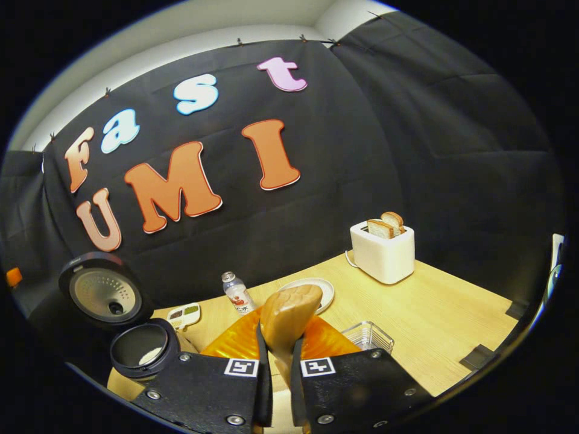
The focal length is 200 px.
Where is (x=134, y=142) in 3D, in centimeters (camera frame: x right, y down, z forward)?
(-60.7, -34.6, 52.3)

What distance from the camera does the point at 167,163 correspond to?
57.8 centimetres

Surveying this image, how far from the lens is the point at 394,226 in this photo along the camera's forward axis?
476 millimetres

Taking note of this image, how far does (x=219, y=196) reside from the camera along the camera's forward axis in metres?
0.657

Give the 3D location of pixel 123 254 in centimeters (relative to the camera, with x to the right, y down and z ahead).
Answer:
(-72.7, 18.3, 60.2)

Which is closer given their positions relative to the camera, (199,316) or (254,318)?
(254,318)

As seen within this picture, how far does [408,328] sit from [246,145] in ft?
2.603

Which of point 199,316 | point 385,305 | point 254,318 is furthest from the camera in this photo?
point 199,316

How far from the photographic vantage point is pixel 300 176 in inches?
28.49

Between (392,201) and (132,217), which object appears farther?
(392,201)

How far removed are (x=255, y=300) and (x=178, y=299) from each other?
1.297ft

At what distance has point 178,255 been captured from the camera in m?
0.656

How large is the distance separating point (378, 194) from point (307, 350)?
2.848 ft

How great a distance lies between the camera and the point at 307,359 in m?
0.070

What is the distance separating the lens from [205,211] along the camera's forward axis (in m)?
0.653

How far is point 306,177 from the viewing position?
0.730 meters

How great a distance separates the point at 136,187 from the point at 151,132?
0.254 meters

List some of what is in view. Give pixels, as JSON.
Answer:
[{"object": "light wooden tabletop", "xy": [432, 313]}]
